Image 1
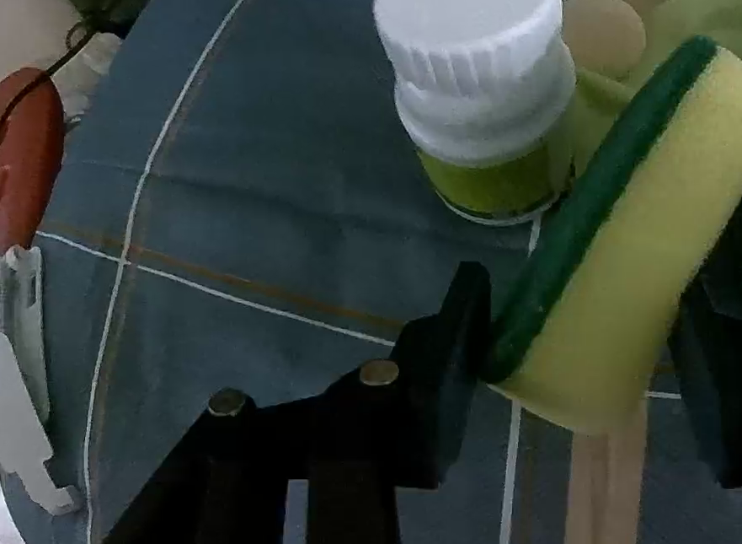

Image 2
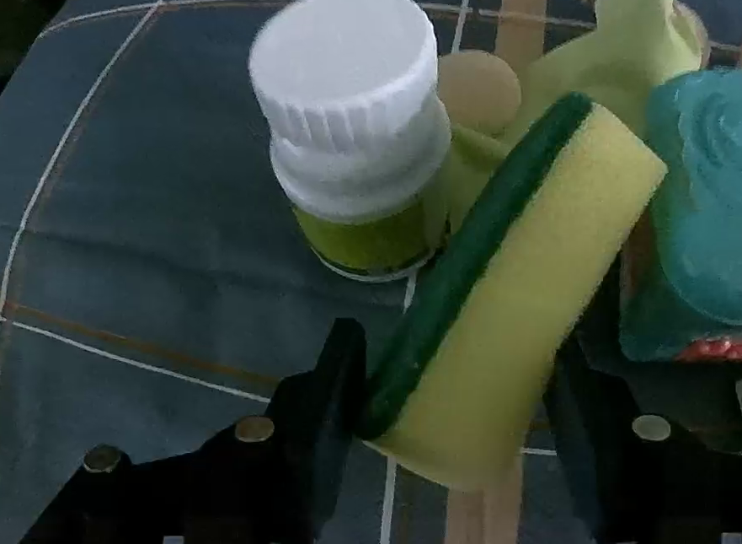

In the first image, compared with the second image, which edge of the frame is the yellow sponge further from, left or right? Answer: left
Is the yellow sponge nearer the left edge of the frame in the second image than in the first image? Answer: yes
